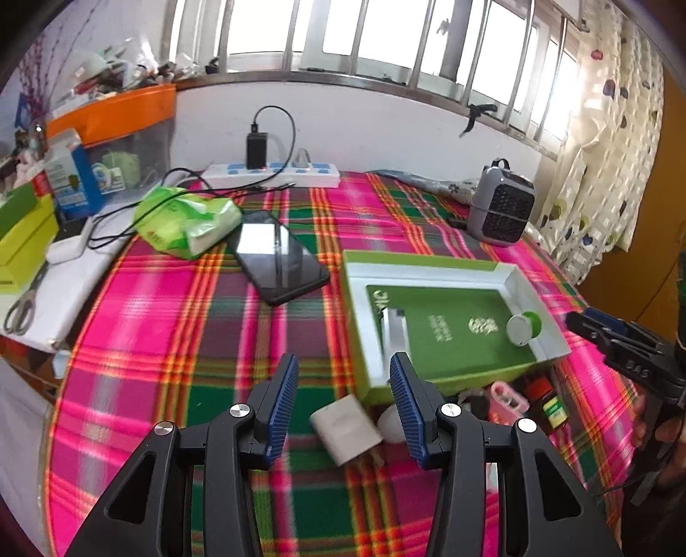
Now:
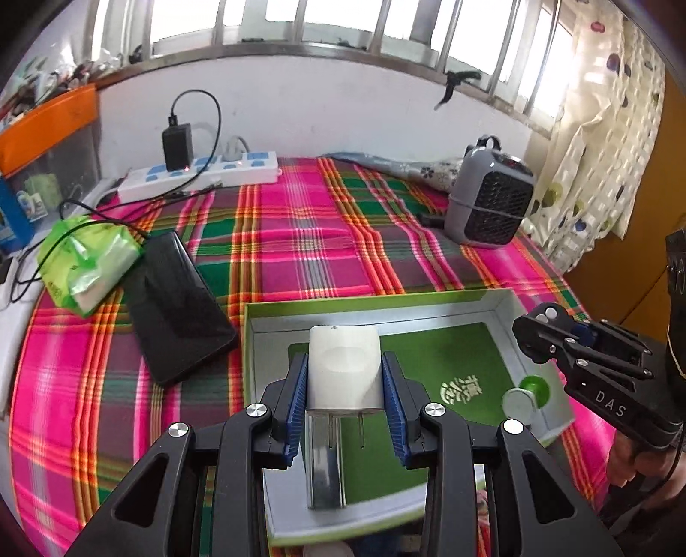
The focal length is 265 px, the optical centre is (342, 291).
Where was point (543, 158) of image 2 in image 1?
[550, 179]
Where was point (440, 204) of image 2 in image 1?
[463, 213]
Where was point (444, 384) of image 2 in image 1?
[471, 320]
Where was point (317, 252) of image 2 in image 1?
[377, 235]
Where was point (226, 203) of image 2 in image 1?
[301, 198]
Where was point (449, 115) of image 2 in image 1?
[470, 141]
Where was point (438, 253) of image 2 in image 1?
[462, 244]
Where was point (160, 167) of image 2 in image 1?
[239, 165]
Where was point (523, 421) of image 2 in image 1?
[531, 348]
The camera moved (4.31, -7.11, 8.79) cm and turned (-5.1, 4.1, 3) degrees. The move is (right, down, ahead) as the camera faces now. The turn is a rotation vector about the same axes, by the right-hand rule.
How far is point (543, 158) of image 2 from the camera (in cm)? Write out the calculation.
Same point in image 1: (550, 179)
Lens distortion: too large to triangulate
Depth by eye ≈ 50.6 cm
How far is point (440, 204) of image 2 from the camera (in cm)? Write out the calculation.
Same point in image 1: (463, 213)
Lens distortion: too large to triangulate
Depth by eye ≈ 39.7 cm
